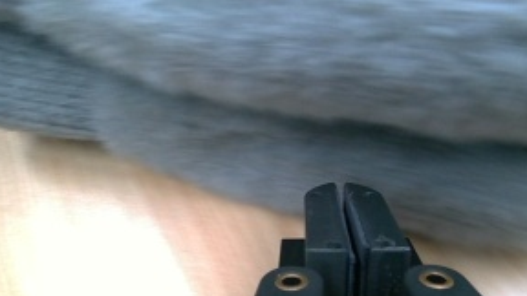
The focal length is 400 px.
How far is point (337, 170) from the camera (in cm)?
10.2
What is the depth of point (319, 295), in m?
0.063
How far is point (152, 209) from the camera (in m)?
0.141
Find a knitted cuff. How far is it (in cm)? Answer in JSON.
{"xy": [11, 83], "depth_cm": 13.1}
